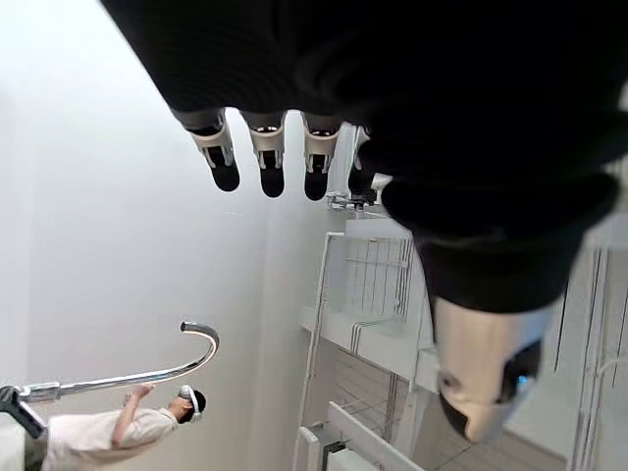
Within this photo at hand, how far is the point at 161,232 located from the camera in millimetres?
1688

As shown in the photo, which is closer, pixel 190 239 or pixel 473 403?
pixel 473 403

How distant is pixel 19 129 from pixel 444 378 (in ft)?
5.908

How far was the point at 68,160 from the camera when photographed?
1.378m

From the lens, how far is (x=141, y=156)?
5.258ft

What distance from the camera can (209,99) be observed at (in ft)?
0.243

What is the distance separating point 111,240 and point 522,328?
1.813 metres

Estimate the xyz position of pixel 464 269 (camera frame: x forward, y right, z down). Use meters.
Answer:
(0.058, 0.027, 0.003)

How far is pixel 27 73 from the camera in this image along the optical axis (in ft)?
4.386

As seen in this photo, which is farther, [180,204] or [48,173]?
[180,204]

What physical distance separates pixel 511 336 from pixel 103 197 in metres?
1.819

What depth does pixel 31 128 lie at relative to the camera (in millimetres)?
1280

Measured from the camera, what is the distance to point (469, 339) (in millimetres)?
68

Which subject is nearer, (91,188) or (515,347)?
(515,347)

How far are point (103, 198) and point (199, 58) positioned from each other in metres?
1.780

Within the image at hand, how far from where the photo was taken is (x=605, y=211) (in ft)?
0.154

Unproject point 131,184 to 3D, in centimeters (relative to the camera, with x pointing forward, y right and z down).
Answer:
(157.6, -96.7, -35.4)

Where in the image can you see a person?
[137, 421]
